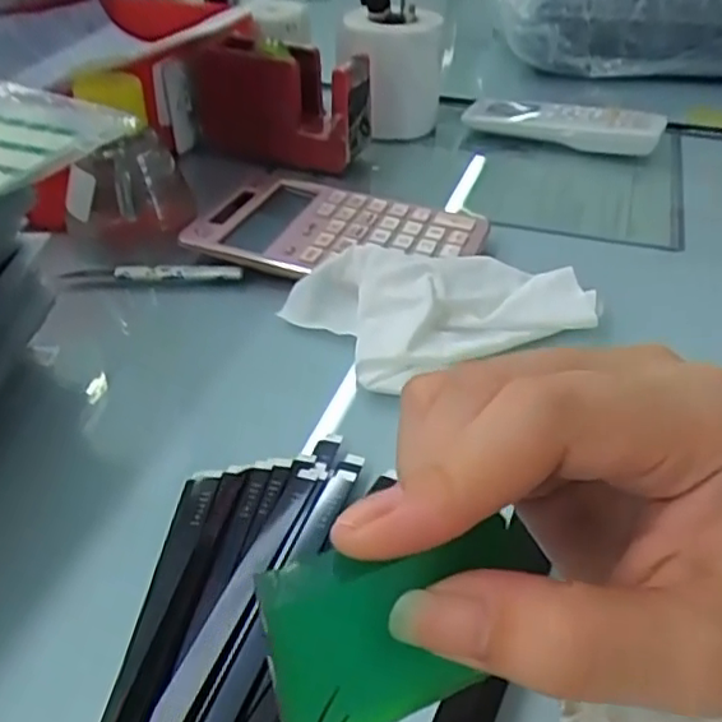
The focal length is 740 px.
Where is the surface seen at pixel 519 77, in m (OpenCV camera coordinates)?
(0.172, -0.308, 0.806)

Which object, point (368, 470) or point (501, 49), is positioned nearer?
point (368, 470)

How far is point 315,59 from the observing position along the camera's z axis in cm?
58.0

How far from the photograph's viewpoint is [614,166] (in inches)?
23.32

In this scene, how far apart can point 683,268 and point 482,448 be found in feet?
2.376

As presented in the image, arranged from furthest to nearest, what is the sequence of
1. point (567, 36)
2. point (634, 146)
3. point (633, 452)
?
point (567, 36)
point (634, 146)
point (633, 452)

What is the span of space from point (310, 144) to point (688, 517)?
0.476m

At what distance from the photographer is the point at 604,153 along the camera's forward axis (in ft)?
1.952

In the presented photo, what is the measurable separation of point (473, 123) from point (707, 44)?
0.263 metres

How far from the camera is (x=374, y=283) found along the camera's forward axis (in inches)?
16.33

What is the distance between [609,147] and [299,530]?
44.0 cm

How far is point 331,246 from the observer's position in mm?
458

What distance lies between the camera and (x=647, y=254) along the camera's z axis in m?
0.756

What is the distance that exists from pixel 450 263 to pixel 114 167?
0.739 feet

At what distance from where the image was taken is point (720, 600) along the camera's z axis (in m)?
0.147

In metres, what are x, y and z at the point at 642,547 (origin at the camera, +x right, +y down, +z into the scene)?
(0.059, 0.039, 0.155)

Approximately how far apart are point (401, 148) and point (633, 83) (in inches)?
11.13

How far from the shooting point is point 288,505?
30.3 centimetres

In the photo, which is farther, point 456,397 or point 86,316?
point 86,316

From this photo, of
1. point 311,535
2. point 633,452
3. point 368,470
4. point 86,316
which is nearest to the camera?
point 633,452

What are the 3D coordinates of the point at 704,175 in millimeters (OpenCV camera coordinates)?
(300, -162, 648)

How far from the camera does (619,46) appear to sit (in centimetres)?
70.9

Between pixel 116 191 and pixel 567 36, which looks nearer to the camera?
pixel 116 191
